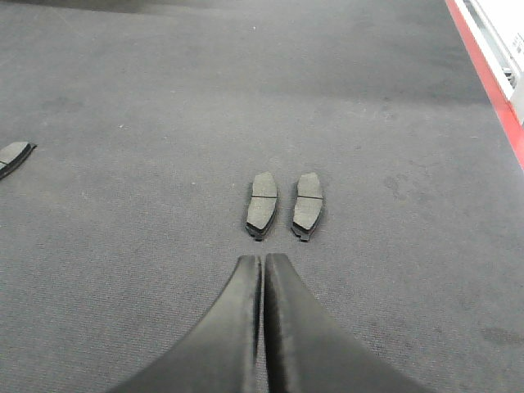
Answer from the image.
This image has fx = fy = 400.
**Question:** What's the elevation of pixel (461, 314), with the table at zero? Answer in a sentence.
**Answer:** Its height is 0.000 m.

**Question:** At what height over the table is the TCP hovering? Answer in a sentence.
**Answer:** The drop is 0.286 m.

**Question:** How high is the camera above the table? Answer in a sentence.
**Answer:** It's 0.392 m up.

